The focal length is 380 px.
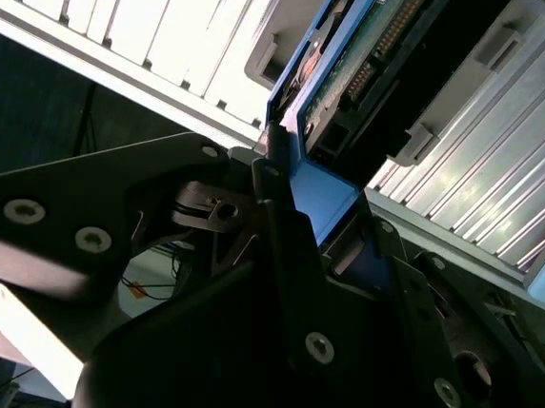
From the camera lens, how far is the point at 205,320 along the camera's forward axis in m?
0.067

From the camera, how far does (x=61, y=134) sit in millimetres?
1281

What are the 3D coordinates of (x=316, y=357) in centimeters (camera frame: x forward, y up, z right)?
(6.5, -2.6, 0.8)

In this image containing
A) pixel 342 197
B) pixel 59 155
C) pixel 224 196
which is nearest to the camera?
pixel 224 196

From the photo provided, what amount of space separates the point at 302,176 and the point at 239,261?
4.3 cm

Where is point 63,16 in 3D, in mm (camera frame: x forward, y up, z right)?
(339, 171, -190)

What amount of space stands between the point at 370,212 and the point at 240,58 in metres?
0.275

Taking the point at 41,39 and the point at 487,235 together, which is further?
the point at 487,235

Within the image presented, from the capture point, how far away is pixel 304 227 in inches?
3.69

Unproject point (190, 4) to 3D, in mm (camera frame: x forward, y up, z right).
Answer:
(330, 178, -73)

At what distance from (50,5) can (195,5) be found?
13.0cm

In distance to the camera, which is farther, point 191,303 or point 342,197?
point 342,197

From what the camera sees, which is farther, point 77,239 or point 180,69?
point 180,69

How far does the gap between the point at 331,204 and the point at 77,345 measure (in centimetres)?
9.0

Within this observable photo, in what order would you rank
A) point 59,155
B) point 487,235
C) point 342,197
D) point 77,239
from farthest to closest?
point 59,155, point 487,235, point 342,197, point 77,239

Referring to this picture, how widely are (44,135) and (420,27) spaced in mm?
1447

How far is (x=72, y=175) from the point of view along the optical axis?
3.16 inches

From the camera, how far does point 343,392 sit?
0.216 ft

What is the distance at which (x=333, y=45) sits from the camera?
15.3 centimetres

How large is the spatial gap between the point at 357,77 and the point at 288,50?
24.5 cm

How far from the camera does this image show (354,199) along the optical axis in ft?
0.430

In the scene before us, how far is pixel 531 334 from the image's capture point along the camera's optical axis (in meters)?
1.502

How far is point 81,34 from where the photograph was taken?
13.66 inches
